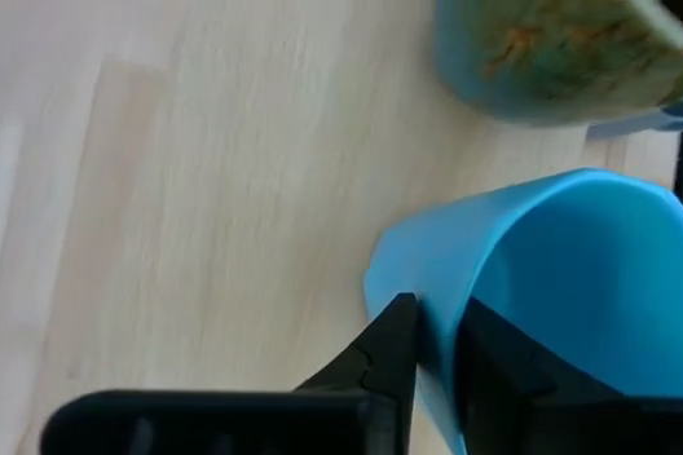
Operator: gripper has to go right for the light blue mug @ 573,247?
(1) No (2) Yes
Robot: 2
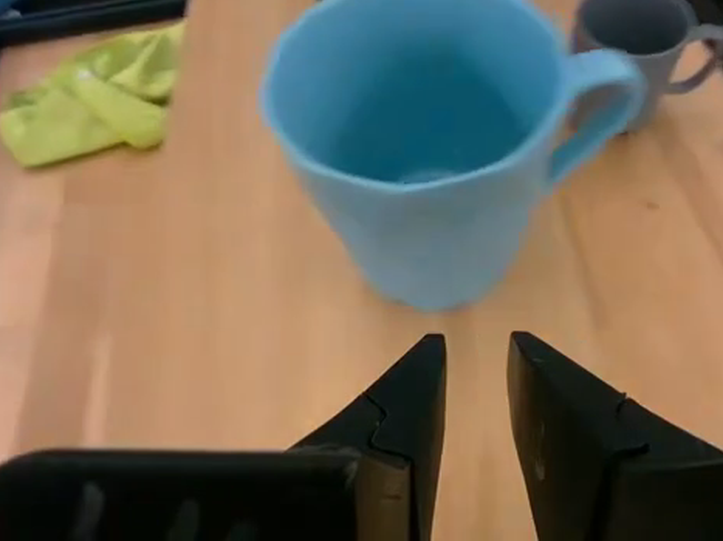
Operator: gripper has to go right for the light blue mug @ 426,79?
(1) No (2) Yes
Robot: 1
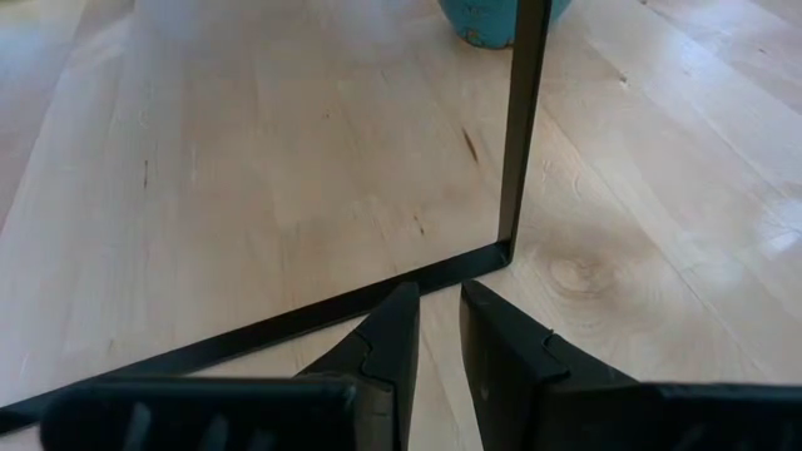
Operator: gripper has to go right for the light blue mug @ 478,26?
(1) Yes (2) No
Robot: 1
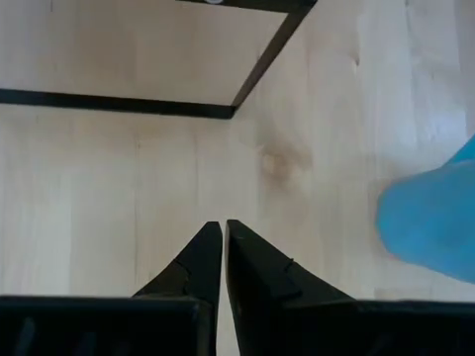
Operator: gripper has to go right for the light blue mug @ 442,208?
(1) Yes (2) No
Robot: 1
